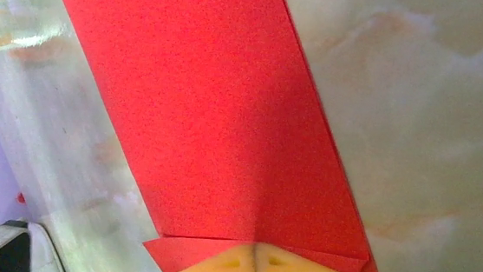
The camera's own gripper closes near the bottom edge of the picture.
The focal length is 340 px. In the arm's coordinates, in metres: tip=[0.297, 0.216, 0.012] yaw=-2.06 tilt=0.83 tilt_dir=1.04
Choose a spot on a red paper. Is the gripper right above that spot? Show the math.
Red paper: at (175, 5)
Where the gripper would land: (261, 255)
Offset right in the image ≈ -0.029 m
Offset up in the image ≈ 0.066 m
Image right, in the arm's axes = (cos(yaw), sin(yaw)) = (cos(-2.06), sin(-2.06)) = (-0.470, -0.883)
Image up, in the arm's axes = (-sin(yaw), cos(yaw)) = (0.883, -0.470)
Move = offset right * image right + offset up * image up = -0.029 * (-0.470, -0.883) + 0.066 * (0.883, -0.470) = (0.072, -0.005) m
Target = tip + move = (0.297, 0.216) + (0.072, -0.005) = (0.369, 0.211) m
Length of the move = sqrt(0.072^2 + (-0.005)^2) = 0.072 m
Lined up (within 0.02 m)? 0.072 >= 0.02, so no
